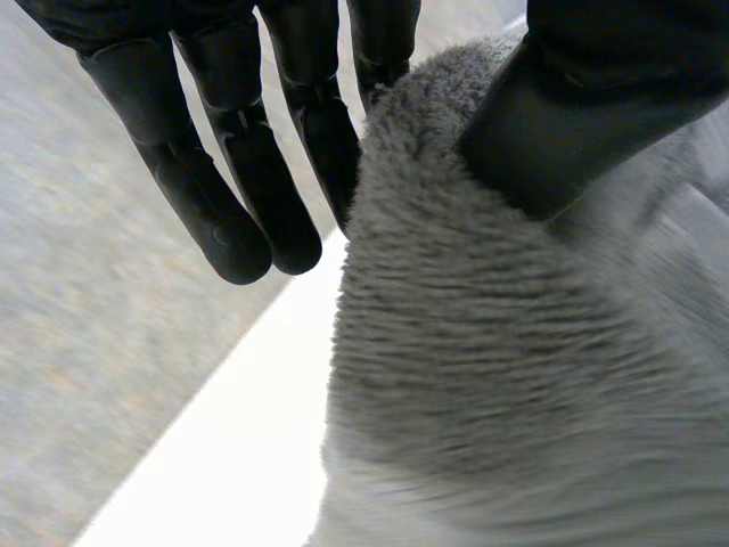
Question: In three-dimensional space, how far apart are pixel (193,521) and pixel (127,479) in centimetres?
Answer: 23.0

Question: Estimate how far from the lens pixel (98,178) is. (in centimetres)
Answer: 57.3

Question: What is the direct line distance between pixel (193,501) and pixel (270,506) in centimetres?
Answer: 13.5

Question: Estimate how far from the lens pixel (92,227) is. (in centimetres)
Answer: 57.4

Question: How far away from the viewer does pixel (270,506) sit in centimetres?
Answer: 38.4

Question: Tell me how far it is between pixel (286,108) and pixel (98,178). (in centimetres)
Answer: 28.1

